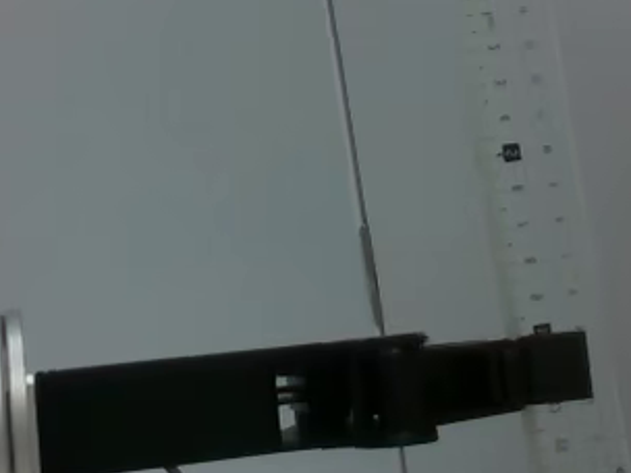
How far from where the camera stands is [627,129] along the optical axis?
48.7 centimetres

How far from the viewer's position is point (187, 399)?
0.923ft

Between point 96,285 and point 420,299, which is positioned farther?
point 96,285

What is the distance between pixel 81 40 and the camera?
0.751 m

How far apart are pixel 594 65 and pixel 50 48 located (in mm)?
396

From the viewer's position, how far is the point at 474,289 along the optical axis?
55.4cm

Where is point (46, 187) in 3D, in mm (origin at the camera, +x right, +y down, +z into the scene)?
(-171, -31, 801)

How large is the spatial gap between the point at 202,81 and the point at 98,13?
0.102 meters

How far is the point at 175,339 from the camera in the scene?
2.362 ft

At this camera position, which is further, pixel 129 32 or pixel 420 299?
pixel 129 32

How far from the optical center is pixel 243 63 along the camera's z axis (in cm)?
64.7

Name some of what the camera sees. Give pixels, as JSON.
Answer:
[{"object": "clear ruler", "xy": [538, 245]}]

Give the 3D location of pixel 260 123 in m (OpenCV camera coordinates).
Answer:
(-0.028, -0.058, 0.644)

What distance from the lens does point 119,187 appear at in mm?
743

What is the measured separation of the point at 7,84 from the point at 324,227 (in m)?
0.302

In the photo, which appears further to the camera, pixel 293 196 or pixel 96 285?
pixel 96 285

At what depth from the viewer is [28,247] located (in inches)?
32.61

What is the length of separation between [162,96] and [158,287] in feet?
0.363
